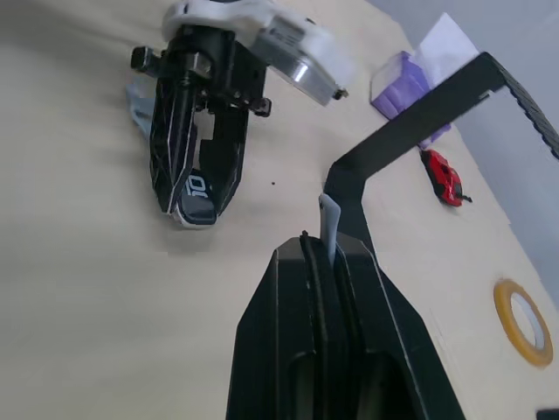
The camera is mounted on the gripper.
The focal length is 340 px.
Report the point-to-point distance between the point at <330, 325> and the point at <208, 24>. Give it in cm. -> 18.2
Tell me the distance from the viewpoint to the point at <195, 101>. Give it in cm. -> 20.3
Tell me how far it is between the point at <195, 101> and the point at <360, 105>. Give it in cm. -> 32.2
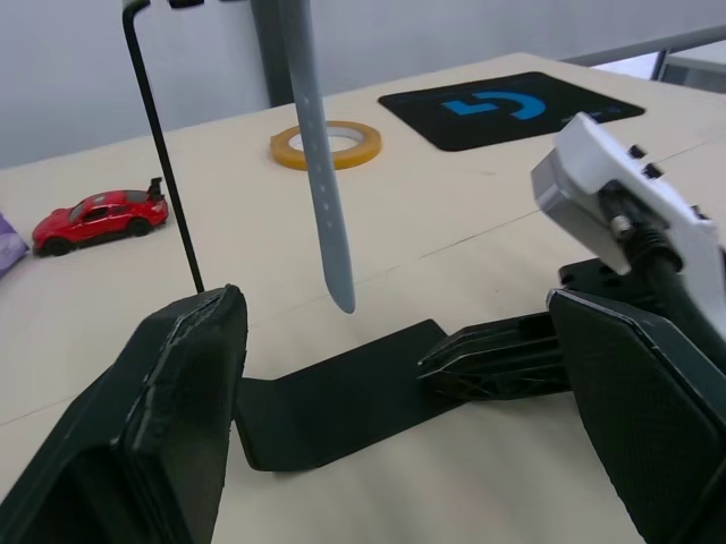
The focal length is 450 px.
Report the point-to-point distance between the point at <656, 499> and the point at <573, 226>. Give it in cm. -> 9.8
Tell me the distance from the viewpoint to the point at <36, 227>. Give it in cm. -> 33.7
Tell me how far it is between the point at <36, 227> and the point at <625, 451>. Give it in cm. -> 39.7
